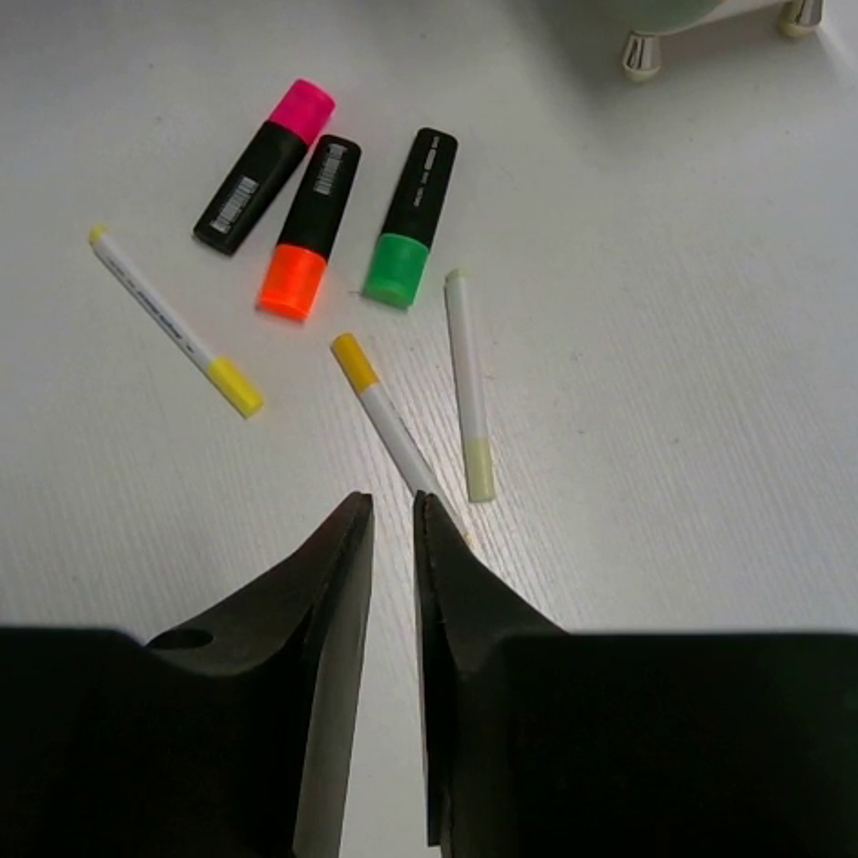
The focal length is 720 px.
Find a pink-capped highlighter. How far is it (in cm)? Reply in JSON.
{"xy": [299, 119], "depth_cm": 37.7}
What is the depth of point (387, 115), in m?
0.402
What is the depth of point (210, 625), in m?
0.081
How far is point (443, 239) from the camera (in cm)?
38.9
